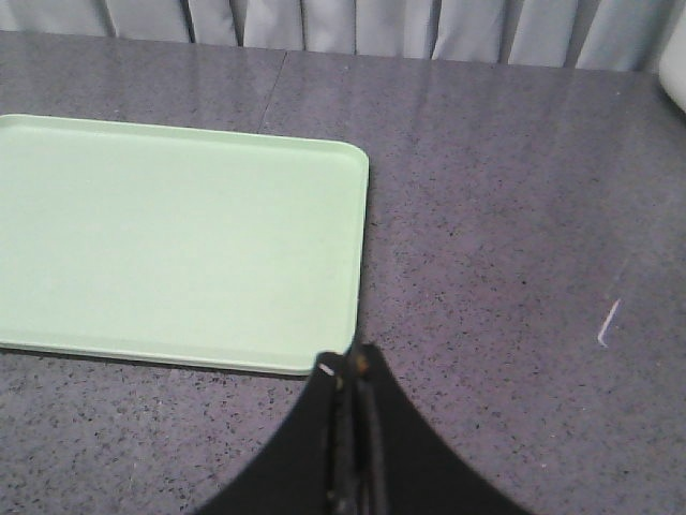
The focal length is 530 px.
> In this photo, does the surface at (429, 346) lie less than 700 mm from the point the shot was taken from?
Yes.
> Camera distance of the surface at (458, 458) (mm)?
Somewhere near 73 mm.
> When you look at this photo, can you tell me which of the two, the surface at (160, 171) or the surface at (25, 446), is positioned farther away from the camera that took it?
The surface at (160, 171) is more distant.
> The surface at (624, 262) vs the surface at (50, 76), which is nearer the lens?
The surface at (624, 262) is closer to the camera.
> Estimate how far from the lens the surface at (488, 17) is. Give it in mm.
Approximately 657 mm.
